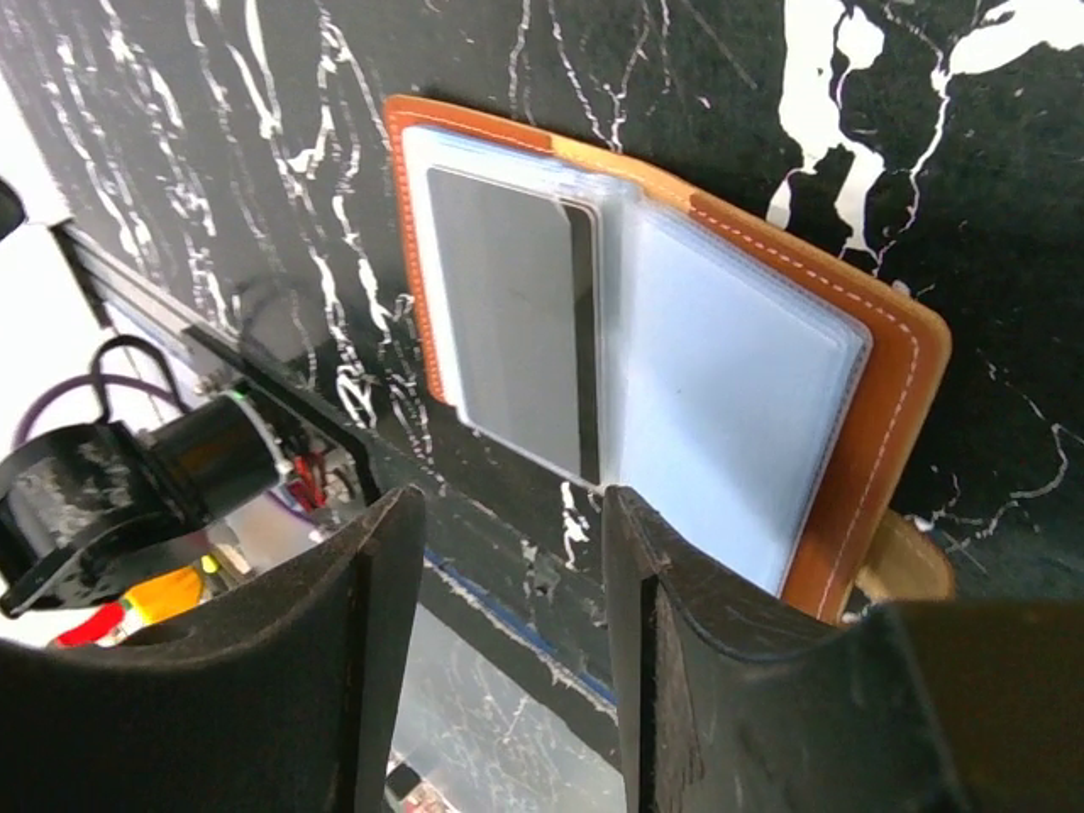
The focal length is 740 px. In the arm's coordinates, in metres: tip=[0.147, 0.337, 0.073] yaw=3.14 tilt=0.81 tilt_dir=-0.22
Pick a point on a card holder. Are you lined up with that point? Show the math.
Card holder: pixel (901, 334)
Where the gripper would land if it went straight down: (644, 401)
Offset right in the picture ≈ 0.050 m
Offset up in the picture ≈ 0.047 m
Picture right, in the arm's axes = (cos(yaw), sin(yaw)) = (cos(3.14), sin(3.14)) = (-1.000, 0.002)
Picture up, in the arm's axes = (-sin(yaw), cos(yaw)) = (-0.002, -1.000)
Move = offset right · picture right + offset up · picture up = 0.050 · (-1.000, 0.002) + 0.047 · (-0.002, -1.000) = (-0.050, -0.047) m
New position = tip + move = (0.147, 0.337) + (-0.050, -0.047) = (0.097, 0.290) m
Distance to move = √((-0.050)² + (-0.047)²) = 0.069 m
Lined up (within 0.02 m)? 0.069 ≥ 0.02, so no
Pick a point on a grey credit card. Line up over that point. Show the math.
Grey credit card: pixel (517, 236)
Where the gripper would land if it went straight down: (644, 401)
Offset right in the picture ≈ -0.044 m
Offset up in the picture ≈ 0.026 m
Picture right, in the arm's axes = (cos(yaw), sin(yaw)) = (cos(3.14), sin(3.14)) = (-1.000, 0.002)
Picture up, in the arm's axes = (-sin(yaw), cos(yaw)) = (-0.002, -1.000)
Move = offset right · picture right + offset up · picture up = -0.044 · (-1.000, 0.002) + 0.026 · (-0.002, -1.000) = (0.044, -0.026) m
New position = tip + move = (0.147, 0.337) + (0.044, -0.026) = (0.191, 0.311) m
Distance to move = √(0.044² + (-0.026)²) = 0.051 m
Already lined up (within 0.02 m)? 0.051 ≥ 0.02, so no
